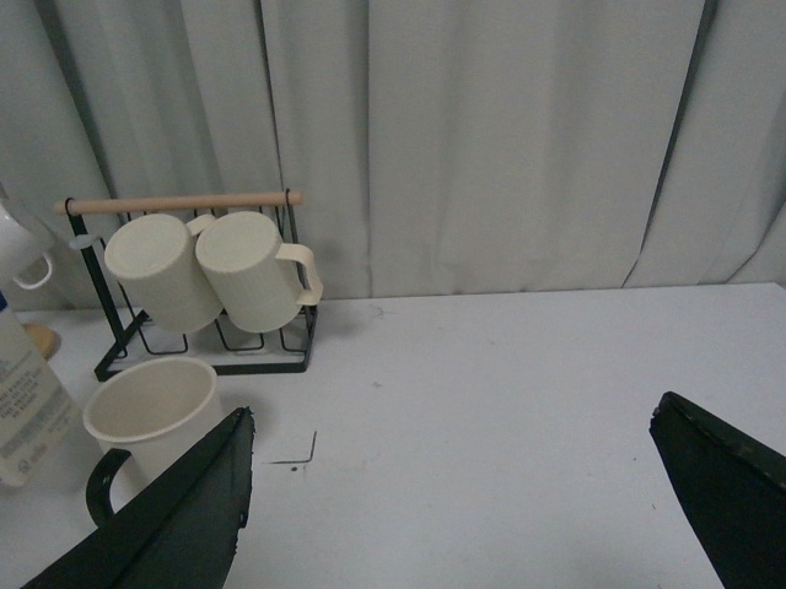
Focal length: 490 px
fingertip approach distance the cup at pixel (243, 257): 312 mm
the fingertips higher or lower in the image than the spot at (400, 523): higher
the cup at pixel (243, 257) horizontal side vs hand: left
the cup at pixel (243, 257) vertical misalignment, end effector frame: down 111 mm
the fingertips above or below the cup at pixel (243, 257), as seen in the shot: below
